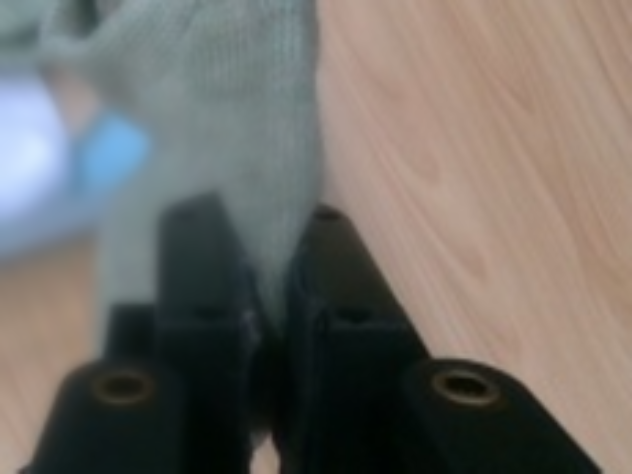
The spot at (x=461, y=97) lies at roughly forty-one centimetres from the camera.
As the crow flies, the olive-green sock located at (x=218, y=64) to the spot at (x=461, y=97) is thirty centimetres.
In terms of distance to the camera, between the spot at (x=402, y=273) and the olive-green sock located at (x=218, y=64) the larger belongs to the spot at (x=402, y=273).
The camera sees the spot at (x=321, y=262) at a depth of nine centimetres.
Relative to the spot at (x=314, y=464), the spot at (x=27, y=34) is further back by twenty-three centimetres.
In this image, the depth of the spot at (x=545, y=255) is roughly forty centimetres.
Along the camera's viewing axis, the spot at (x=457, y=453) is seven centimetres out.
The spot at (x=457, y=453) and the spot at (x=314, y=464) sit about two centimetres from each other.
